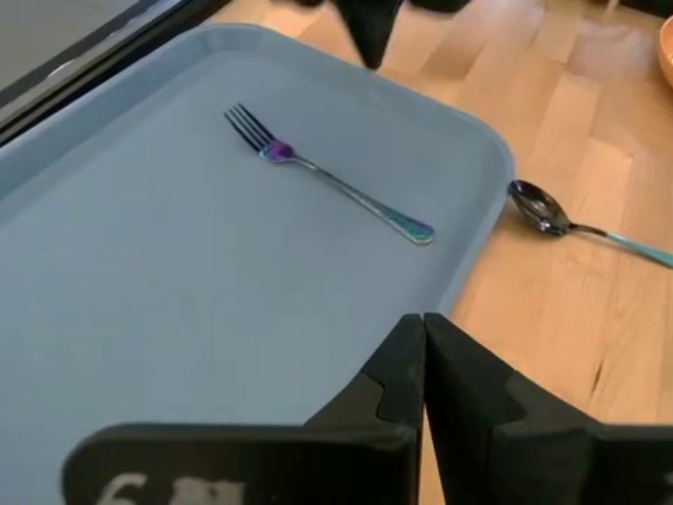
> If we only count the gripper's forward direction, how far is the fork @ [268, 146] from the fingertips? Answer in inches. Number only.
12
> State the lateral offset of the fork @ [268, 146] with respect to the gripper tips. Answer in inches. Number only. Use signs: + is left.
+4
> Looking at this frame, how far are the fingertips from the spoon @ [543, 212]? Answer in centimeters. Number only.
30
